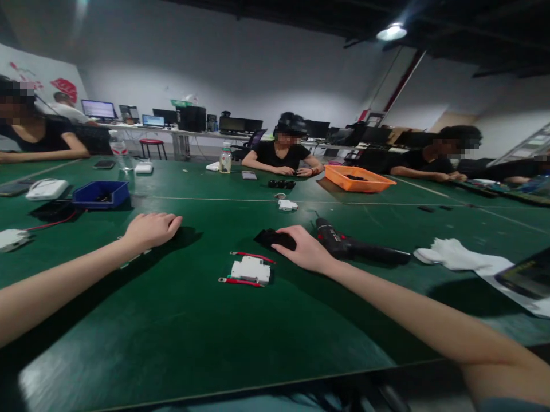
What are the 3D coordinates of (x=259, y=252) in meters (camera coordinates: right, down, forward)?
(-0.039, 0.146, 0.421)

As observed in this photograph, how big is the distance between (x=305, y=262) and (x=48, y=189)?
2.750ft

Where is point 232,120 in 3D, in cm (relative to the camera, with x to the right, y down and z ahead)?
(-81.8, -215.2, 335.2)

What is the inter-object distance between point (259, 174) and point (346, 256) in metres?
0.764

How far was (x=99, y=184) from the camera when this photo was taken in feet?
1.679

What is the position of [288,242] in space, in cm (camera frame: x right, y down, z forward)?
(2.8, 10.9, 40.2)

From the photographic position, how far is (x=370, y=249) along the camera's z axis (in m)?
0.475

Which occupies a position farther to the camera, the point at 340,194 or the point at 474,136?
the point at 474,136

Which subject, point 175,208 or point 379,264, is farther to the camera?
point 175,208

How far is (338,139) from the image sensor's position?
349.2 cm

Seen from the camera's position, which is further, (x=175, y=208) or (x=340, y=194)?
(x=340, y=194)

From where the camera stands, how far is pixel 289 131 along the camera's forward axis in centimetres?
113.8

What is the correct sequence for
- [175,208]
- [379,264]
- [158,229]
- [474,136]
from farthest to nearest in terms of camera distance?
[474,136], [175,208], [379,264], [158,229]

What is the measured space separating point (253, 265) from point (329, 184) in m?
0.872

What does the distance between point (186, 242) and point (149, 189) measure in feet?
1.445

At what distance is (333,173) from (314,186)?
8.17 inches

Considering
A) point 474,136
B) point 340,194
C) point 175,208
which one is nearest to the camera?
point 175,208

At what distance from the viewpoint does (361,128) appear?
3.380m

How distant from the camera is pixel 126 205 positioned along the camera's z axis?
0.527 meters

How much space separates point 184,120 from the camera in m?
2.726

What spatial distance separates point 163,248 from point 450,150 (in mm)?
2213

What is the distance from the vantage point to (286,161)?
142.6 cm

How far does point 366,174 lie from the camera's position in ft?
3.936
